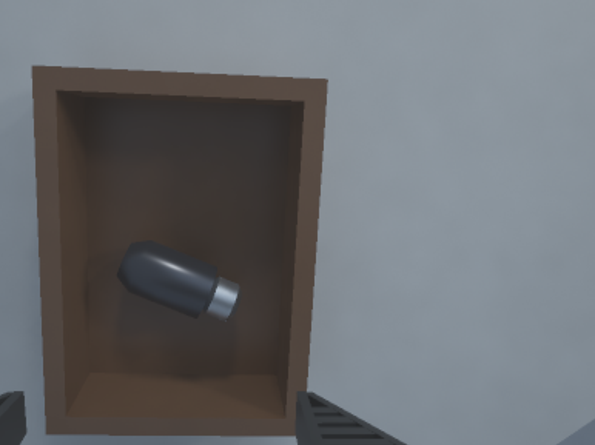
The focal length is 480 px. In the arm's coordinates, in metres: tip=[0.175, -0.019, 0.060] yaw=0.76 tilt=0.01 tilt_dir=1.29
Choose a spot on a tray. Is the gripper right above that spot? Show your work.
Tray: at (196, 205)
Spot straight below the gripper: (184, 312)
Error right in the picture: about 0.004 m
Error up in the picture: about 0.042 m
Picture right, in the arm's axes = (cos(yaw), sin(yaw)) = (cos(0.76), sin(0.76)) = (0.725, 0.689)
Picture up, in the arm's axes = (-sin(yaw), cos(yaw)) = (-0.689, 0.725)
Move = error right * picture right + error up * picture up = 0.004 * (0.725, 0.689) + 0.042 * (-0.689, 0.725) = (-0.026, 0.033) m
Goal = tip + move = (0.175, -0.019) + (-0.026, 0.033) = (0.149, 0.014) m
Distance to move = sqrt((-0.026)^2 + 0.033^2) = 0.042 m
Lined up (within 0.02 m)? 0.042 >= 0.02, so no
